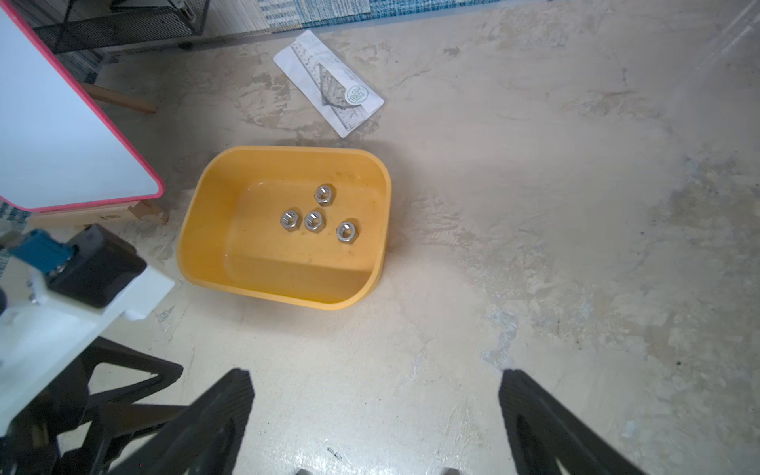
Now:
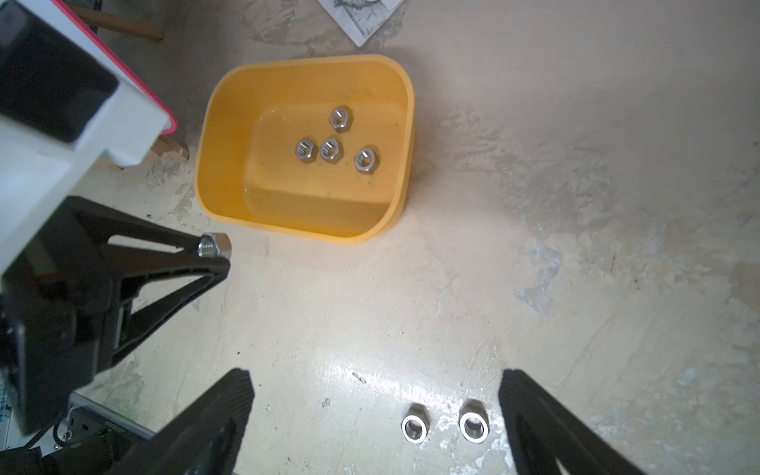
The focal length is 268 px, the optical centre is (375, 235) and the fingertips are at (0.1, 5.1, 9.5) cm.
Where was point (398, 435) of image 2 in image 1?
out of view
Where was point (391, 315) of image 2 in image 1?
[368, 381]
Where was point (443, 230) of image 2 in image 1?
[416, 296]
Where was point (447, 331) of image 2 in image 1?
[423, 395]
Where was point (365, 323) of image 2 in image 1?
[342, 391]
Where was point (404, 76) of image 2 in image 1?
[383, 168]
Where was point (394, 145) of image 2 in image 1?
[373, 220]
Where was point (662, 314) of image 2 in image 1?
[601, 372]
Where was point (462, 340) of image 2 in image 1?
[437, 404]
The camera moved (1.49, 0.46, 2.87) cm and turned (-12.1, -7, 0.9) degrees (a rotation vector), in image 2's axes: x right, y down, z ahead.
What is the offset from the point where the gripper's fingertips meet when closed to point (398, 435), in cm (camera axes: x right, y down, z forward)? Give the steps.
Same point in image 1: out of view, so can't triangulate
Estimated depth ≈ 27.3 cm
Right of the camera ≈ 2.3 cm
Down from the camera ≈ 19.0 cm
Offset = (right, down, depth) - fingertips = (2.3, 19.0, 27.3) - (0.1, 5.1, 9.5) = (2.2, 13.9, 17.8) cm
Between the fingers? no
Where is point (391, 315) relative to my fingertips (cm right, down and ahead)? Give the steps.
Same point in image 1: (368, 381)
Lens distortion: small
Without the rotation = (368, 381) rotated by (12.1, 7, -0.9) degrees = (402, 315)
Parallax in x = 402 - 391 = 11 px
Pixels from centre = 402 - 375 = 27 px
Depth = (focal length · move right - pixels from centre · move ahead) / parallax = (268 · 1.49 - 27 · 2.87) / 11 = (399.32 - 77.49) / 11 = 321.83 / 11 = 29.3 cm
Right of the camera ≈ 1.7 cm
Down from the camera ≈ 8.2 cm
Offset = (right, down, depth) - fingertips = (1.7, 8.2, 29.3) - (0.1, 5.1, 9.5) = (1.6, 3.1, 19.8) cm
Between the fingers? no
